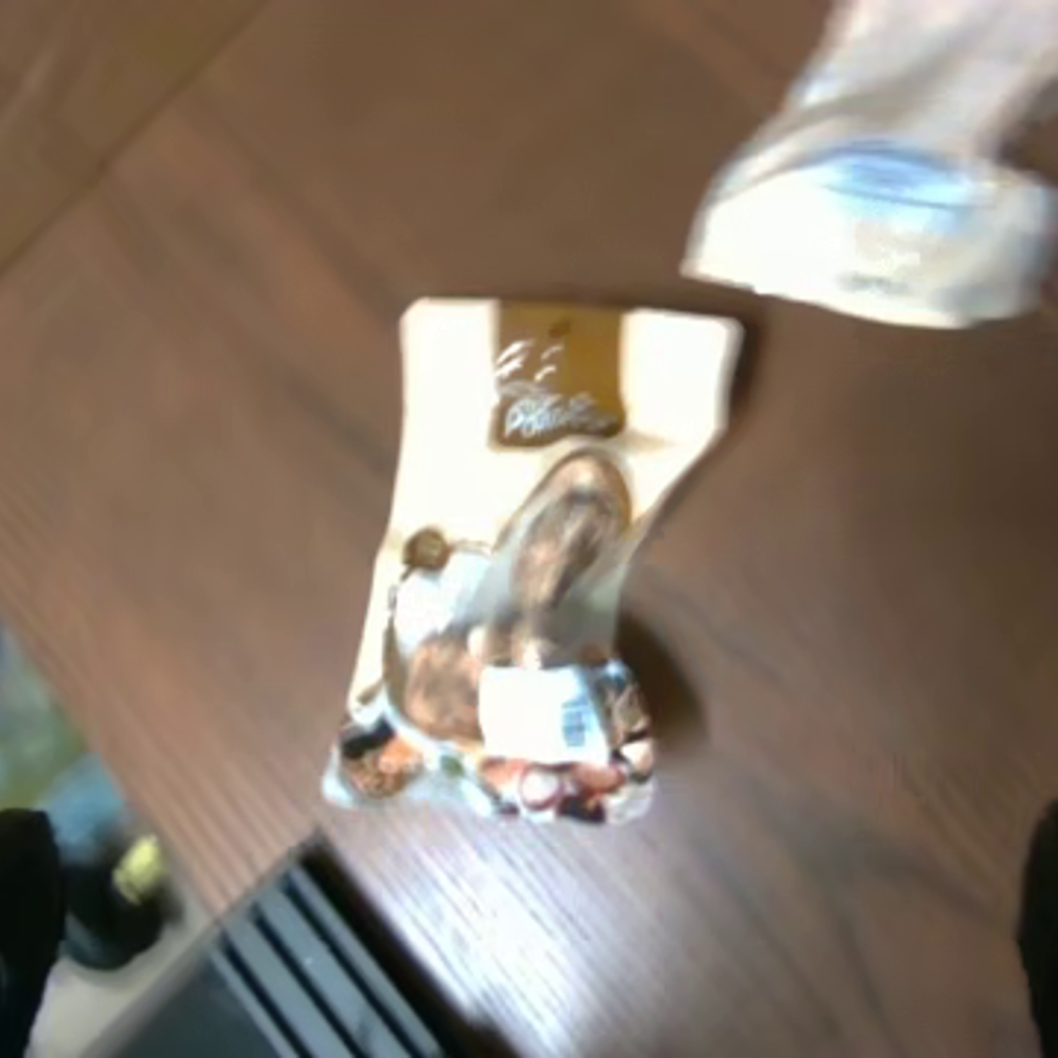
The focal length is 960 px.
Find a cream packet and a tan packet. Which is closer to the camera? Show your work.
Cream packet: at (871, 218), depth ≈ 37.4 cm
Tan packet: at (565, 395), depth ≈ 41.9 cm
Compare the depths: 37.4 < 41.9
Closer to the camera: cream packet
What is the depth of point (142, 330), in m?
0.500
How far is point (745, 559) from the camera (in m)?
0.412
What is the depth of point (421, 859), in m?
0.428
